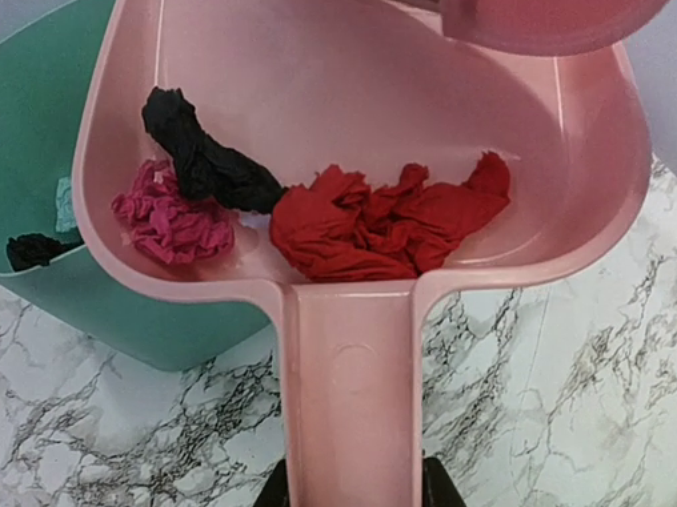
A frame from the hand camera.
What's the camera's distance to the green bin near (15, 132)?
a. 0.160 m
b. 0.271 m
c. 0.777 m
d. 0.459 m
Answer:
b
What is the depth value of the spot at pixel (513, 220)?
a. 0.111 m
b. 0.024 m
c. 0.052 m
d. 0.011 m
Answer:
a
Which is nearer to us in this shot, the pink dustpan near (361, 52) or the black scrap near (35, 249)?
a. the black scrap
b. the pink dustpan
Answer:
b
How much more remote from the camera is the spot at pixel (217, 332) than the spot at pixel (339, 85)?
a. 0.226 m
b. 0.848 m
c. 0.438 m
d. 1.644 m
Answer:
a
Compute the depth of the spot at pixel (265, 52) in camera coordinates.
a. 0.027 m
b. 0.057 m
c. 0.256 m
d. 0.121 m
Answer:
d
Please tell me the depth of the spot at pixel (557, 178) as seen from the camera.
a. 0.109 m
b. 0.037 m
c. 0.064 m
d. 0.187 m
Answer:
a
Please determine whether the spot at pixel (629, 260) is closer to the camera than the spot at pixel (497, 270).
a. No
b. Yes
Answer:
a
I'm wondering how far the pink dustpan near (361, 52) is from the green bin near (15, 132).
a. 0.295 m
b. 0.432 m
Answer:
a
